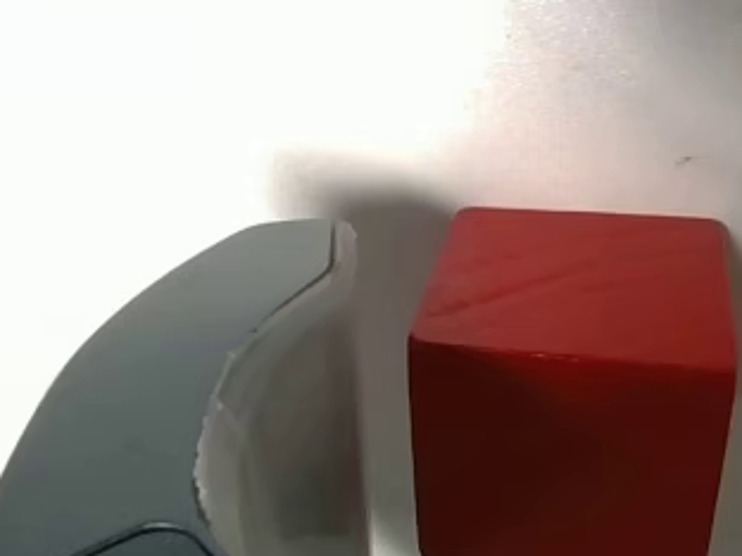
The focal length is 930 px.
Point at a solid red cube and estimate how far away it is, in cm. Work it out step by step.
Location: (574, 333)
Opposite edges: (409, 393), (730, 410)
Size in pixels = sqrt((730 - 409)**2 + (410 - 393)**2) = 321 px
Real size ~ 3.9 cm
Distance = focal length * real size / size in pixels = 930 * 3.9 / 321 = 11.3 cm
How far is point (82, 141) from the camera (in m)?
0.166
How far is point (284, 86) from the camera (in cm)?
14.9
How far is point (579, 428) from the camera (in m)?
0.118
